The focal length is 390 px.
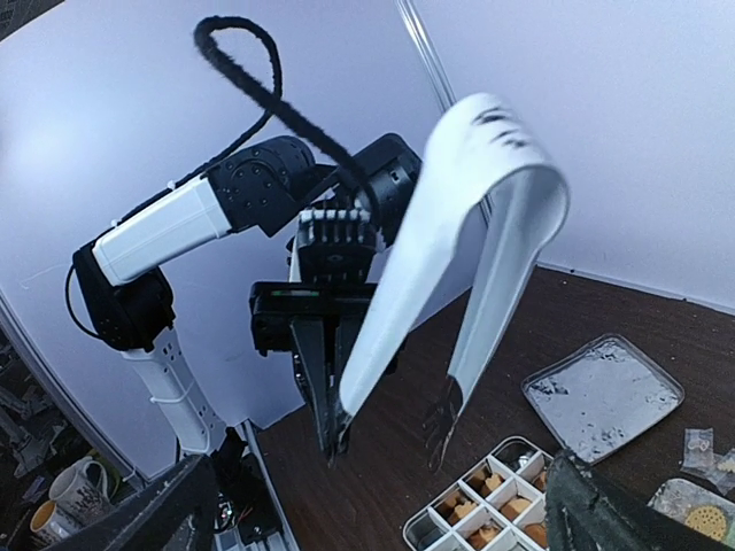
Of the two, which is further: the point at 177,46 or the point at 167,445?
the point at 167,445

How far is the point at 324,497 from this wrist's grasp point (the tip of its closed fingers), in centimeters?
50.9

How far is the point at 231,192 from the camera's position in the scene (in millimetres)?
280

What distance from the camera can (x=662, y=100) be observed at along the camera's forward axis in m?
0.43

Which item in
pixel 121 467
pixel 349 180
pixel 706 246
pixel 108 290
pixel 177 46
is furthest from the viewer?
pixel 121 467

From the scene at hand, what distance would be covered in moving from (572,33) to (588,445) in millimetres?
612

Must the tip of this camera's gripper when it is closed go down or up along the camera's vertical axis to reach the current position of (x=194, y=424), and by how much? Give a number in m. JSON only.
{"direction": "down", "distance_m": 0.144}

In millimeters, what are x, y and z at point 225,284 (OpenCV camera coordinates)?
(-275, 23, 695)

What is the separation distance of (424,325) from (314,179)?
57.8 centimetres

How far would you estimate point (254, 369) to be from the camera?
0.75 metres

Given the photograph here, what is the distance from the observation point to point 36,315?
1.738 feet

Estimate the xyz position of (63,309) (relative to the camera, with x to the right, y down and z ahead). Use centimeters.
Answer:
(-56.6, 6.8, 55.6)

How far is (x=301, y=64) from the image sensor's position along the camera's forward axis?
673 mm

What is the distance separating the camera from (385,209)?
0.27m

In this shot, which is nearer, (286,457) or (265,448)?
(286,457)

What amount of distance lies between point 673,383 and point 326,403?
1.594ft

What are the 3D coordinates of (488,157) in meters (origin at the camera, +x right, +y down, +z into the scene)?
(0.019, -0.019, 0.060)

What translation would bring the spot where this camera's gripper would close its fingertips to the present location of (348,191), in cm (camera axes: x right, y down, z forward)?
(-1.9, -11.3, 18.4)

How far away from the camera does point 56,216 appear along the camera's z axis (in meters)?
0.53

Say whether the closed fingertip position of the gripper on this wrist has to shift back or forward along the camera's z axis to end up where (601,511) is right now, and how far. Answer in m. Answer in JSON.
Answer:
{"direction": "back", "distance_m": 0.031}

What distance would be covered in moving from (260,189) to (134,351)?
0.27 metres

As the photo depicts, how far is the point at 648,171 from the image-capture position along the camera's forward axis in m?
0.51

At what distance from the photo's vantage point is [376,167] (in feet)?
0.89

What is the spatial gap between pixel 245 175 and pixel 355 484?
459 mm

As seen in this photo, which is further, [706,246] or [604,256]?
[604,256]

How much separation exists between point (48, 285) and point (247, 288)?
0.39m

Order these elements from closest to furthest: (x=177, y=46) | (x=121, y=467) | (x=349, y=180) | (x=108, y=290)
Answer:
(x=349, y=180), (x=108, y=290), (x=177, y=46), (x=121, y=467)
